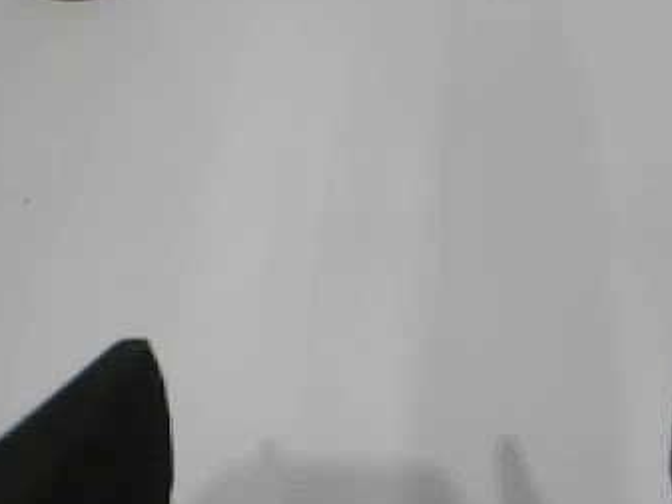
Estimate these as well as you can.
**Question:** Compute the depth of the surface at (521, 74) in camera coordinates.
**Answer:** Maybe 358 mm.

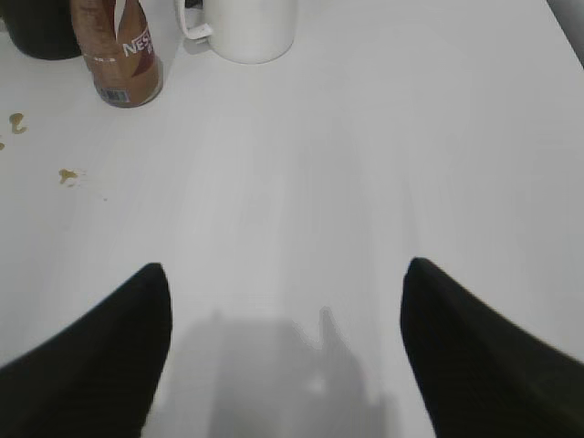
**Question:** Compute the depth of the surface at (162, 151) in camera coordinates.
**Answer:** Maybe 353 mm.

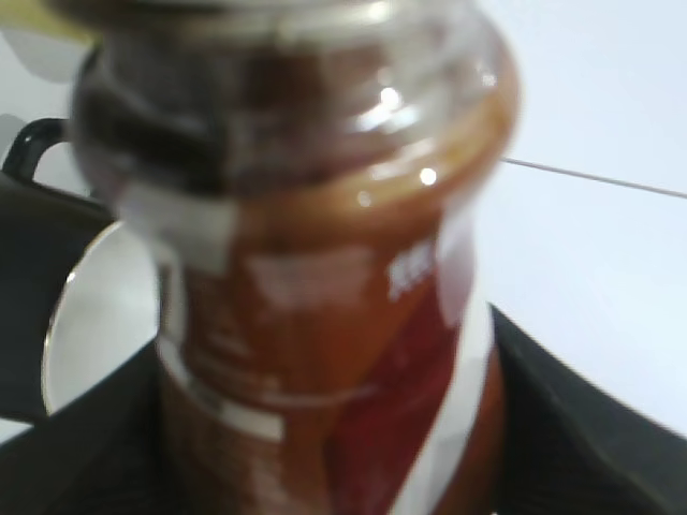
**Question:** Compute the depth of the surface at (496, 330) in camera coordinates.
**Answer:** Maybe 103 mm.

